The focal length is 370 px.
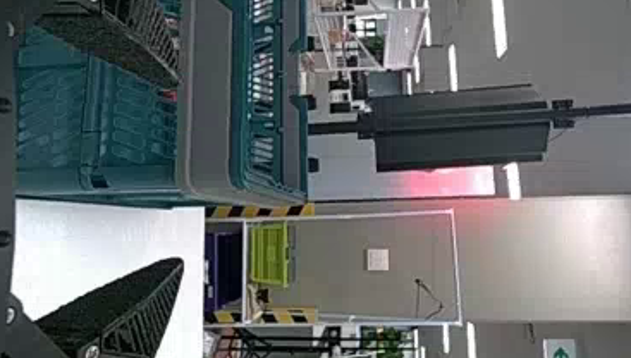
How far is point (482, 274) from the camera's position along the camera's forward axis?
2.124 m

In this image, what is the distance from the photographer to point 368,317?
214.4 cm

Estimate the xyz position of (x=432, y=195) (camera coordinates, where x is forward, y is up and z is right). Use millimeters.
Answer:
(2268, -100, 718)

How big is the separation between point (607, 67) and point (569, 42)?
0.573 meters

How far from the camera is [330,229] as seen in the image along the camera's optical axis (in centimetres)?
230.2

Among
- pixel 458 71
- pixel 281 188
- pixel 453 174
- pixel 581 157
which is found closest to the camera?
pixel 281 188

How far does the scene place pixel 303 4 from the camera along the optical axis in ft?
2.098

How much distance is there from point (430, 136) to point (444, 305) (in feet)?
3.627

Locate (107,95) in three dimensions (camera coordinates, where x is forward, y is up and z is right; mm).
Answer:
(320, 71, -177)

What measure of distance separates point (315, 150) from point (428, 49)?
17.550 ft

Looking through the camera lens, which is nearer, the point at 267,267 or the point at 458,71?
the point at 267,267

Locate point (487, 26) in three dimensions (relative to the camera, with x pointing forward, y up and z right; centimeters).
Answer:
(468.7, 196.9, 222.6)

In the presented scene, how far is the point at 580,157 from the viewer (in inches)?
106.72

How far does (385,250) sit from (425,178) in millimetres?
507

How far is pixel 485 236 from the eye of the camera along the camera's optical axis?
214.5 centimetres

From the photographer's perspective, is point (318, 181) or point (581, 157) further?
point (581, 157)

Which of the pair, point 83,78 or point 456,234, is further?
point 456,234

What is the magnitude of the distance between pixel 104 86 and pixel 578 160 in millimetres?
3236

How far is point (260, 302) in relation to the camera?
81.99 inches

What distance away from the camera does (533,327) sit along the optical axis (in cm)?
293.2

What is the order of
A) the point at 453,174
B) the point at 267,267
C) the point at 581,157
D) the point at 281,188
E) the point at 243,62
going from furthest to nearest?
1. the point at 581,157
2. the point at 453,174
3. the point at 267,267
4. the point at 281,188
5. the point at 243,62

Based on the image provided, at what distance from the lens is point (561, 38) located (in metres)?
3.016

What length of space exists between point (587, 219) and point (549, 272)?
375 mm
